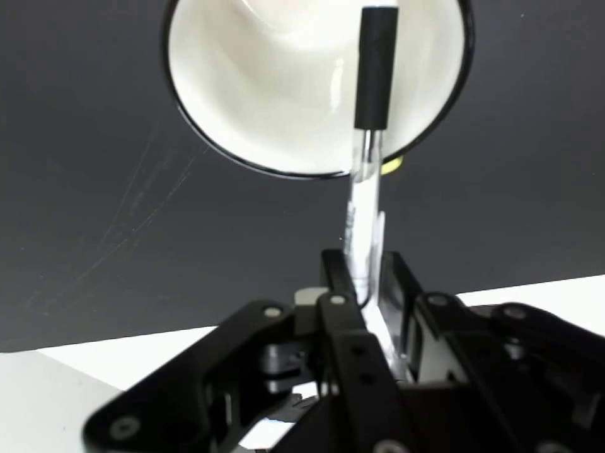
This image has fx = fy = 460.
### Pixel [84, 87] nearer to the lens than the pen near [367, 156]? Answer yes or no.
no

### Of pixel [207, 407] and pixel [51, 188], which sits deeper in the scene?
pixel [51, 188]

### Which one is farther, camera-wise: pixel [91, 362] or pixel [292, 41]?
pixel [91, 362]

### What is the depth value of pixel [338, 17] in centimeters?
about 21.5 cm

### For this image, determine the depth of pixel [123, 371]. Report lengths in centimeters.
about 68.8 cm

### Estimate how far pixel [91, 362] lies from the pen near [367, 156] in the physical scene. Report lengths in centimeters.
about 64.3 cm

